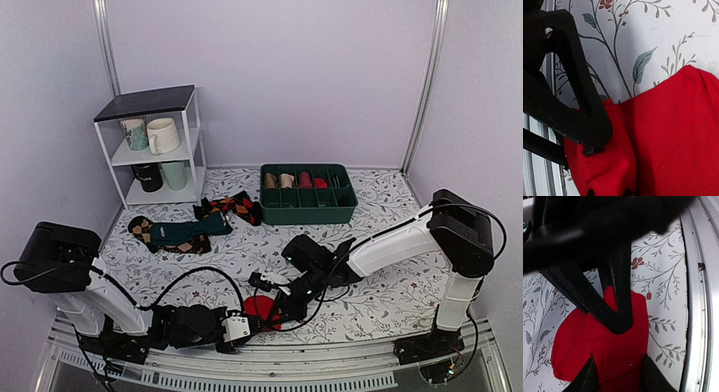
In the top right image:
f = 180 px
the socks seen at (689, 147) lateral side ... right
